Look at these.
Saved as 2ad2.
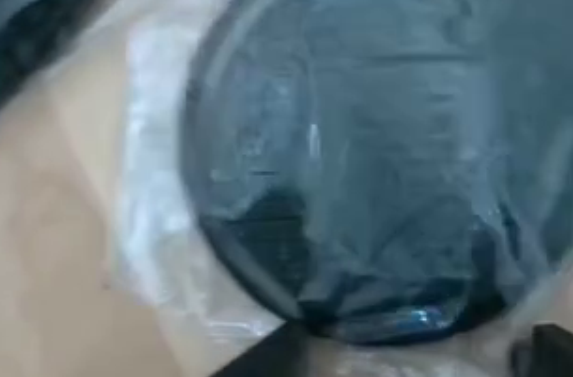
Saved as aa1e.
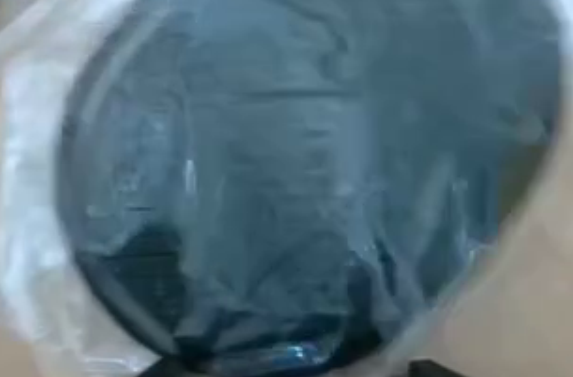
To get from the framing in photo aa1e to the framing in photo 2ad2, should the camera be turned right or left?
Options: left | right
left

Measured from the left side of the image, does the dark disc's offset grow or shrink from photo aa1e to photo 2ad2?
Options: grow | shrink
grow

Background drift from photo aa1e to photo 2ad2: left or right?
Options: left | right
right

